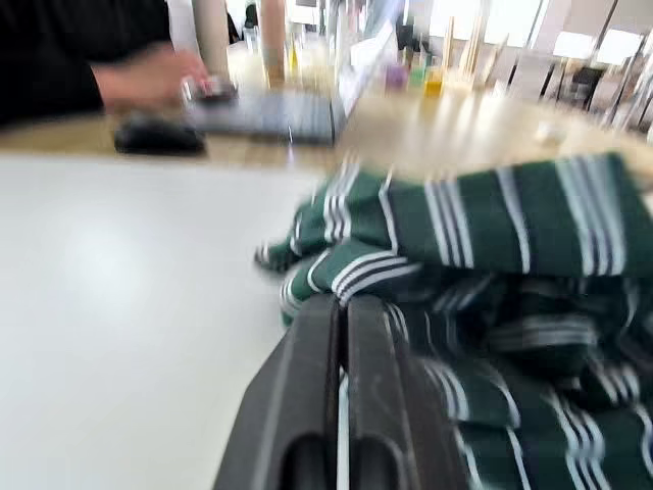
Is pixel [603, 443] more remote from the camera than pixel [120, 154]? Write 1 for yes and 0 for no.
0

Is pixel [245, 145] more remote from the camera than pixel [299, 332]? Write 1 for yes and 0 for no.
1

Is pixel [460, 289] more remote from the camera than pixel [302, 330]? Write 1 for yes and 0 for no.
1

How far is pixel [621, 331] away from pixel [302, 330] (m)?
0.129

